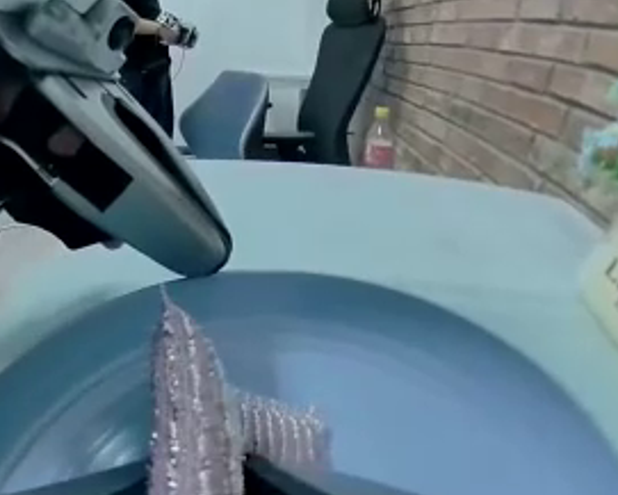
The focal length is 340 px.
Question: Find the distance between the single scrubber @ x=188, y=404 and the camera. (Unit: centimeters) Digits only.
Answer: 7.8

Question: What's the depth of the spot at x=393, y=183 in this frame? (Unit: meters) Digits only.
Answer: 0.408

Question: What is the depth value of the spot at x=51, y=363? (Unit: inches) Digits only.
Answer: 4.2

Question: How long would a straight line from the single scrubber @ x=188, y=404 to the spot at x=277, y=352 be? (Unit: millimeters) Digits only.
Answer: 80

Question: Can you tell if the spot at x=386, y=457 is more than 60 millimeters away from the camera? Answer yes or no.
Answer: yes

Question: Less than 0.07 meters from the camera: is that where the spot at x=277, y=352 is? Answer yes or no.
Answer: no

